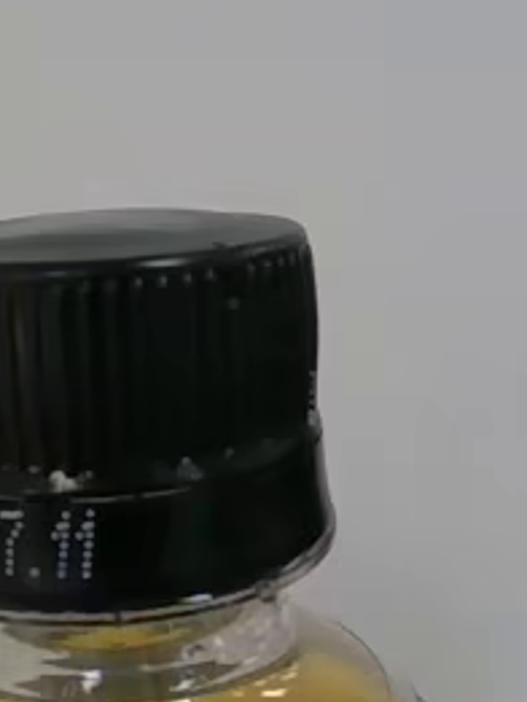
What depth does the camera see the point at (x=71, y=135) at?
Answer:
That's 207mm.
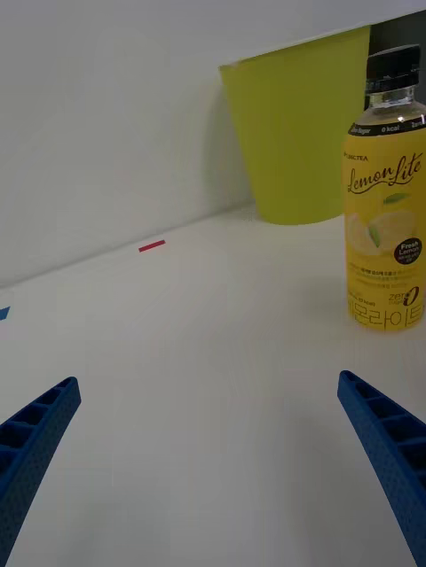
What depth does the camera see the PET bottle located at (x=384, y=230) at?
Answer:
That's 250mm.
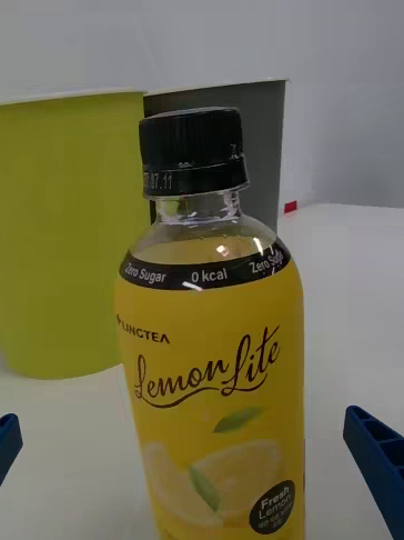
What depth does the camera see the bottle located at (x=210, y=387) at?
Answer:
That's 124mm.
